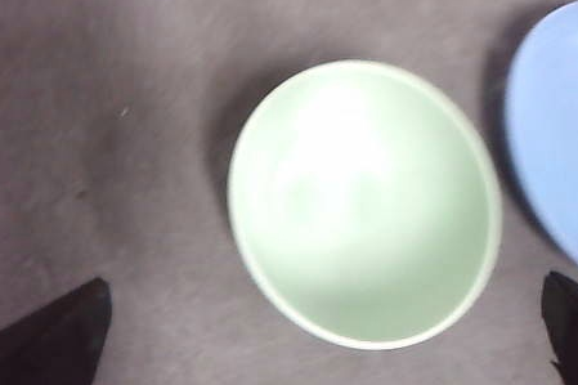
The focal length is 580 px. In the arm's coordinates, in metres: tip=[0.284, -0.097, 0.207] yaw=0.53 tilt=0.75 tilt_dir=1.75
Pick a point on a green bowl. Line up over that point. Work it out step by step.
Green bowl: at (363, 189)
Spot straight below the gripper: (216, 330)
Gap right in the picture ~ 0.078 m
Gap up in the picture ~ 0.077 m
Picture right, in the arm's axes = (cos(yaw), sin(yaw)) = (cos(0.53), sin(0.53)) = (0.863, 0.506)
Picture up, in the arm's axes = (-sin(yaw), cos(yaw)) = (-0.506, 0.863)
Move = gap right * picture right + gap up * picture up = 0.078 * (0.863, 0.506) + 0.077 * (-0.506, 0.863) = (0.028, 0.106) m
Target = tip + move = (0.284, -0.097) + (0.028, 0.106) = (0.312, 0.009) m
Length of the move = sqrt(0.028**2 + 0.106**2) = 0.110 m
Lined up to begin with (within 0.02 m)? 0.110 >= 0.02, so no
